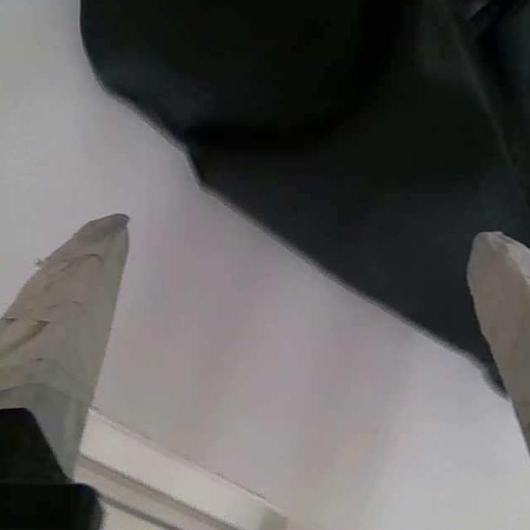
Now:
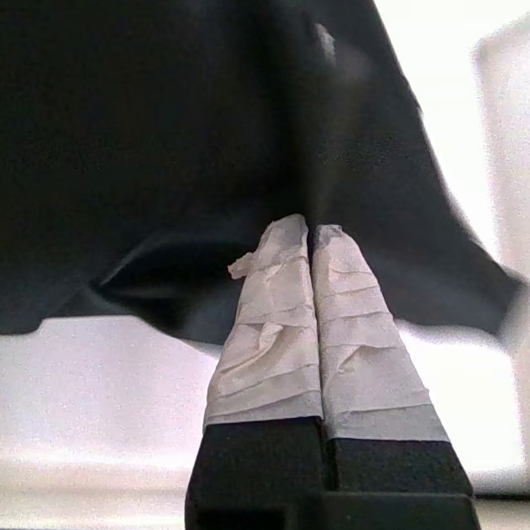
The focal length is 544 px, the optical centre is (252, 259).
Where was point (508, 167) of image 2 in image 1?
out of view
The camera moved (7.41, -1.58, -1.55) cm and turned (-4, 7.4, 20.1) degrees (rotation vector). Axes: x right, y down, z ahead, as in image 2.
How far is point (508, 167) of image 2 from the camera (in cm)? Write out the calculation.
Match in image 1: out of view, so can't triangulate
Estimated depth ≈ 61.7 cm
